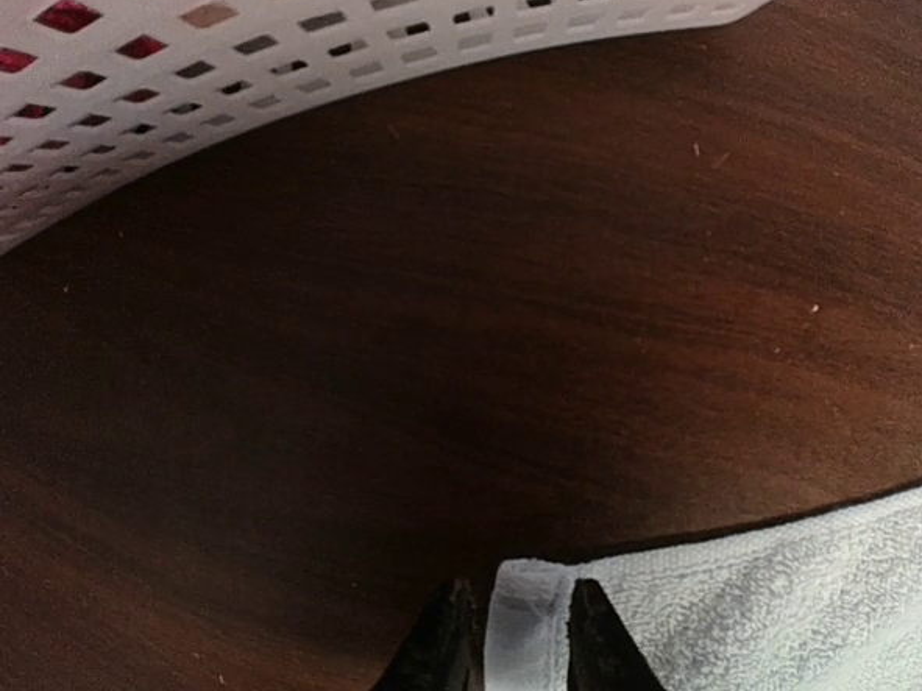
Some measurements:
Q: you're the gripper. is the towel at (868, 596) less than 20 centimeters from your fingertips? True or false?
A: true
